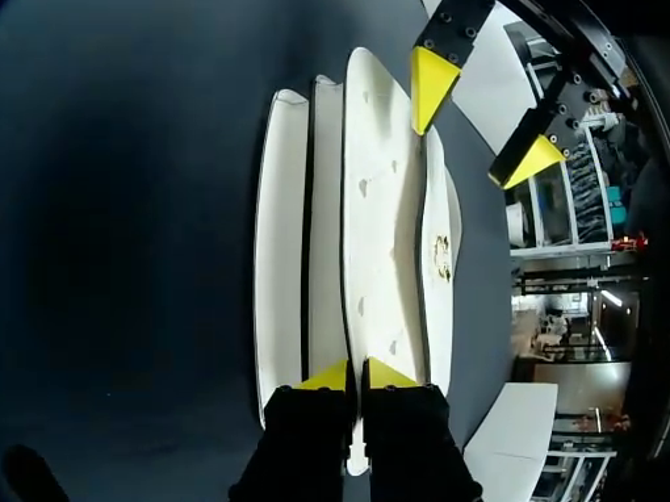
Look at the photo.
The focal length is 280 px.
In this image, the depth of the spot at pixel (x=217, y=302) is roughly 0.12 meters.
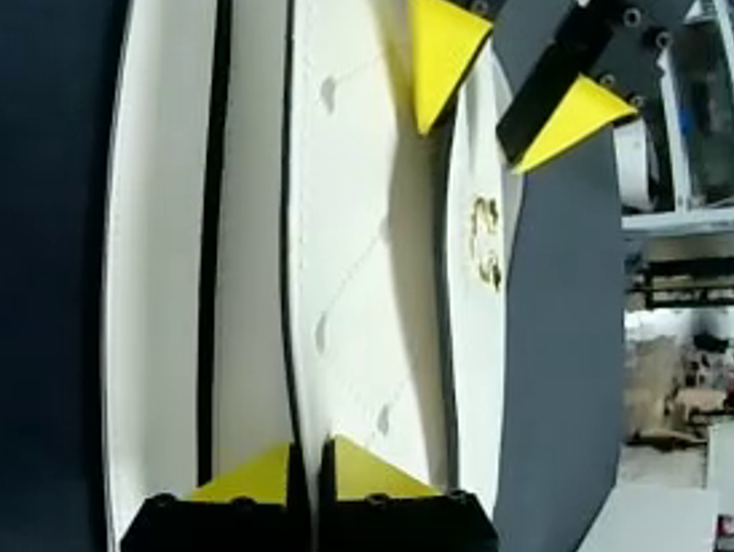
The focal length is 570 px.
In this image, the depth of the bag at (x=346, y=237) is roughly 0.12 meters.
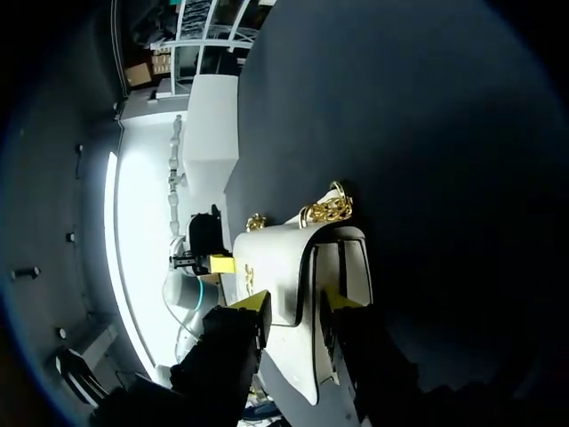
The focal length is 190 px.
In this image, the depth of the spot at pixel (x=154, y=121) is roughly 2.26 meters.
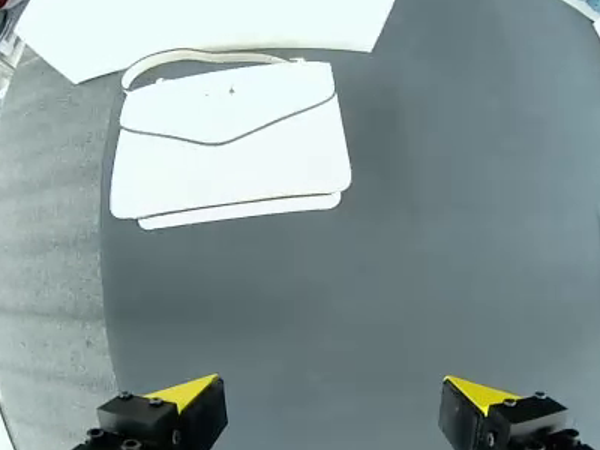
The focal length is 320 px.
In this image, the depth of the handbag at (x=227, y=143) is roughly 0.25 meters.
